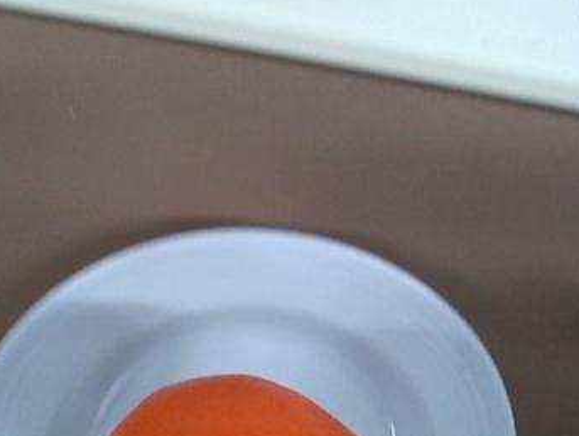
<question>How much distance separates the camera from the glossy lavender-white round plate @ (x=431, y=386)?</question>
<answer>25.9 centimetres</answer>
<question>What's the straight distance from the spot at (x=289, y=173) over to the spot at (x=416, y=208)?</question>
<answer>5.2 centimetres</answer>
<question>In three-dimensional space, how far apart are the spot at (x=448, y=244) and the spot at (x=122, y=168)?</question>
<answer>13.0 centimetres</answer>
